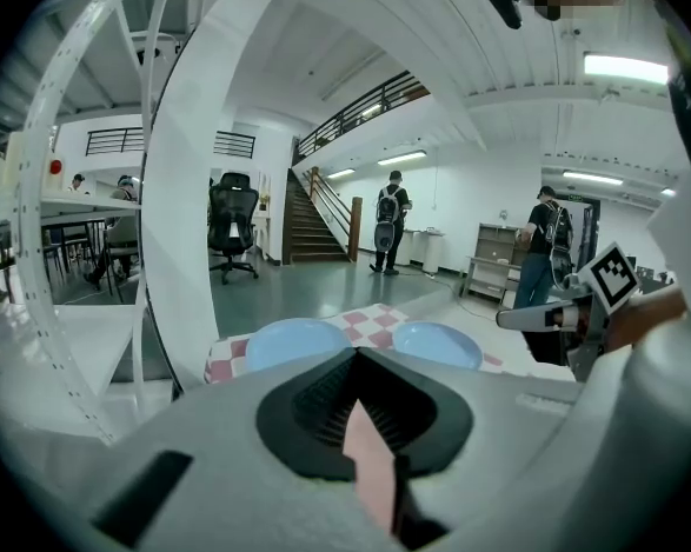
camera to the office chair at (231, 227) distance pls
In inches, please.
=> 64.4 inches
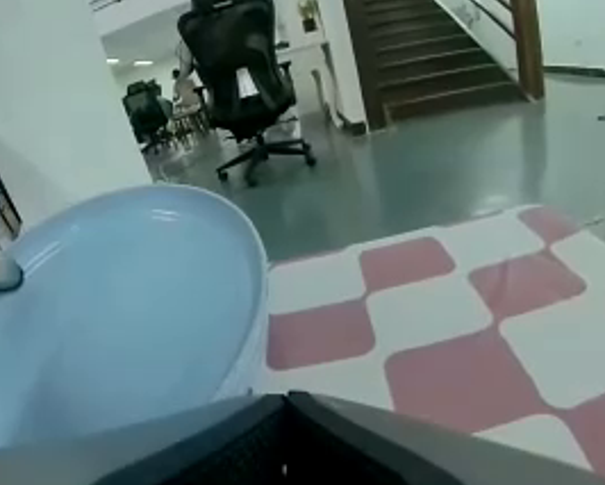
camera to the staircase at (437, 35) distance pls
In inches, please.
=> 115.0 inches
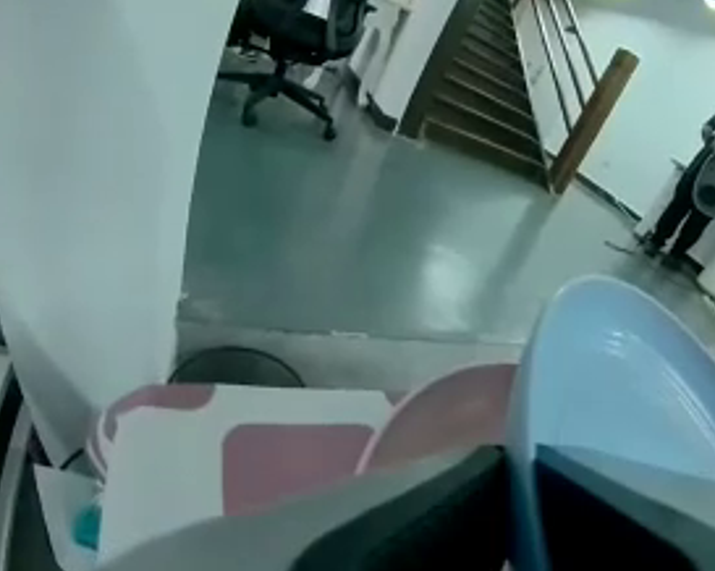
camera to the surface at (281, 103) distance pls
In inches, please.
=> 79.4 inches
